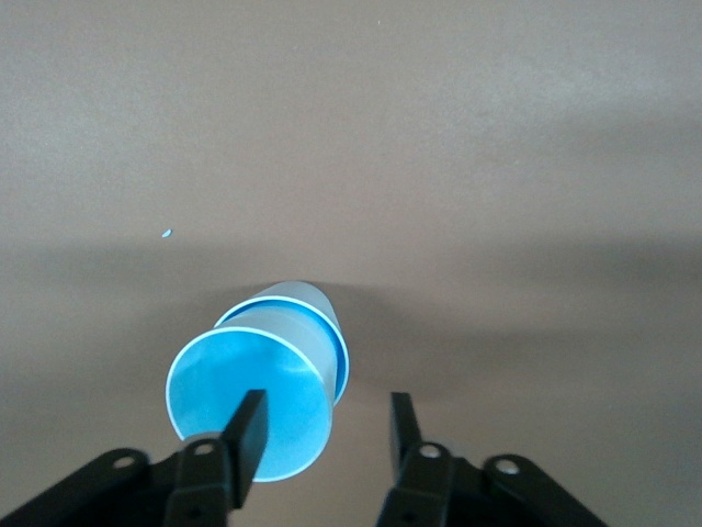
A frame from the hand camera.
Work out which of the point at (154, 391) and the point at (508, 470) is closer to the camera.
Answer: The point at (508, 470).
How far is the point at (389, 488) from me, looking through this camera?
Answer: 32.9 cm.
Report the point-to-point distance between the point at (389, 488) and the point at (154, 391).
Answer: 19.4 cm.
